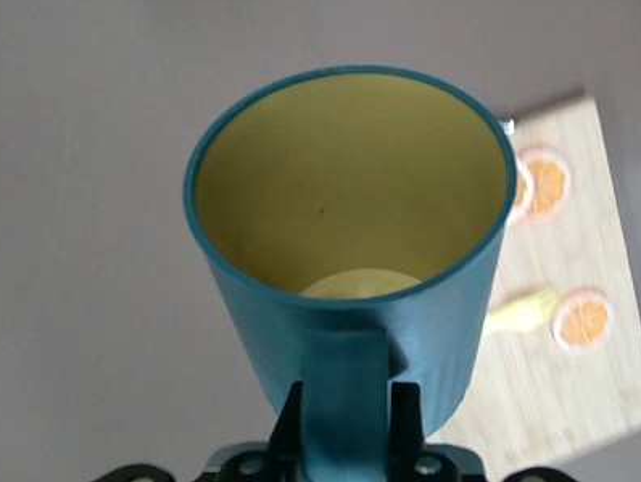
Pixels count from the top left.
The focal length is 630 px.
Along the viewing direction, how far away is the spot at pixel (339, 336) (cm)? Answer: 13.9 cm
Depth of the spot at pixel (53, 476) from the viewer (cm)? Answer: 55.3 cm
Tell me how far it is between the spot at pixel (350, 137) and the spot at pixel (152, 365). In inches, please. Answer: 14.7 in
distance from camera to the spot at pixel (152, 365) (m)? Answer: 0.520 m
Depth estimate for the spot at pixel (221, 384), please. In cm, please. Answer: 53.3 cm
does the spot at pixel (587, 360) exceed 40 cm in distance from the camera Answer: yes
